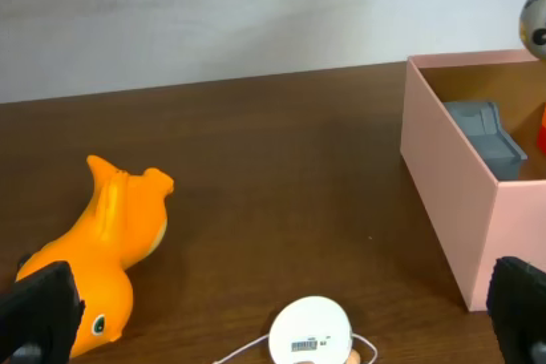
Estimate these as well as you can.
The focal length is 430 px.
The orange toy seen at (114, 235) lies to the gripper's left.
The distance from the camera to the orange toy seen at (114, 235) is 27.6 cm.
